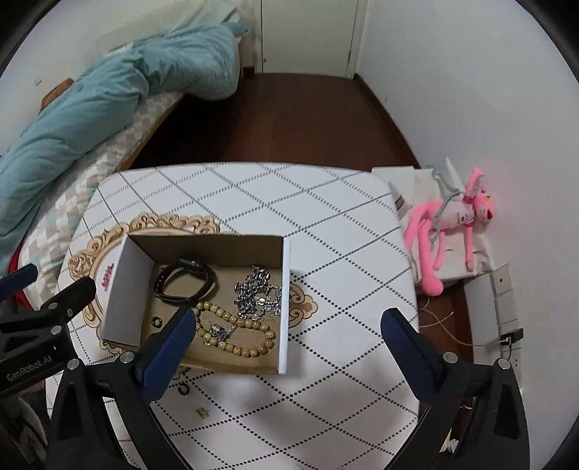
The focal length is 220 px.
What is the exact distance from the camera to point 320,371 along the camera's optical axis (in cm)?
20.7

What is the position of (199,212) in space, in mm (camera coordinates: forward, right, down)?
(297, -124, -47)

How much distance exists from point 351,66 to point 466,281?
6.552ft

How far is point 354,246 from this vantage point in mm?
277

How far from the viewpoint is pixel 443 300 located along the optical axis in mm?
668

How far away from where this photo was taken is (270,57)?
4.803ft

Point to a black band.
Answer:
(184, 280)

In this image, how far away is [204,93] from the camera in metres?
0.761

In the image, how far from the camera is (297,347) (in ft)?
0.717

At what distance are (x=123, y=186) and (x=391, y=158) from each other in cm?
118.8

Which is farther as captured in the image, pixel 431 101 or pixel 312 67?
pixel 312 67

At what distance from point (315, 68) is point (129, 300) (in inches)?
87.41

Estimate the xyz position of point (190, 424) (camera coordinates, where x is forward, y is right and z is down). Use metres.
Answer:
(0.168, -0.107, 0.196)

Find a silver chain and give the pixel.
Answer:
[257,292]

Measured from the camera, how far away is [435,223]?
0.564 metres

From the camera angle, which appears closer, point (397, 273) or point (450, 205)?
point (397, 273)

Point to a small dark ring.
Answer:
(157, 321)

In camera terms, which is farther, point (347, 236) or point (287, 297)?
point (347, 236)

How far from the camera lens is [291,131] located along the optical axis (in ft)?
3.630

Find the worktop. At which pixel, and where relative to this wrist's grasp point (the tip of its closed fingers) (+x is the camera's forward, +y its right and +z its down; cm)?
(325, 253), offset (14.3, 4.5, -2.7)

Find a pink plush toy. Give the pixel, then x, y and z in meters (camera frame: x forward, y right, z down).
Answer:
[452, 223], at (0.551, 0.510, -0.067)

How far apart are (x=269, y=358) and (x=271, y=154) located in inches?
38.32
